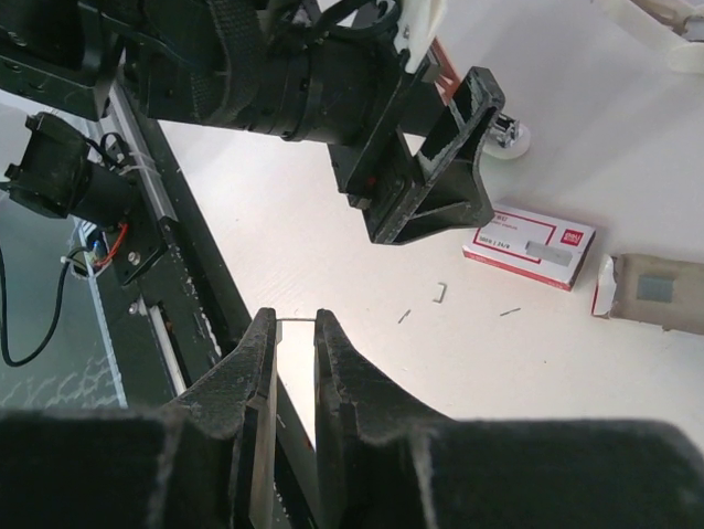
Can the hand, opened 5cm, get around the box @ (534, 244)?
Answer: yes
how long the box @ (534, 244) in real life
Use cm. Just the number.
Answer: 5.9
